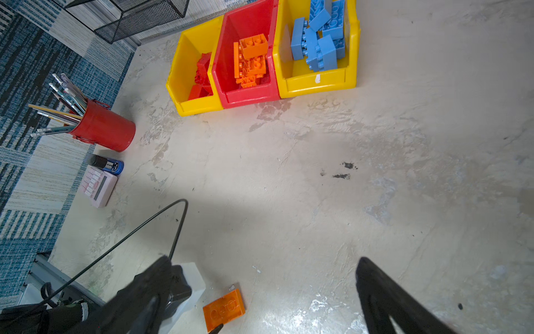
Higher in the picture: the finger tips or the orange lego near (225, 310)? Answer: The finger tips.
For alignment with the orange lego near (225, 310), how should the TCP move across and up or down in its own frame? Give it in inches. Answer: Left by 2.3 inches, down by 8.7 inches.
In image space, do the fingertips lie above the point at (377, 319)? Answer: Yes.
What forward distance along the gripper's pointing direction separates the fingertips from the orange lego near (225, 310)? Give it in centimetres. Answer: 9.9 centimetres.
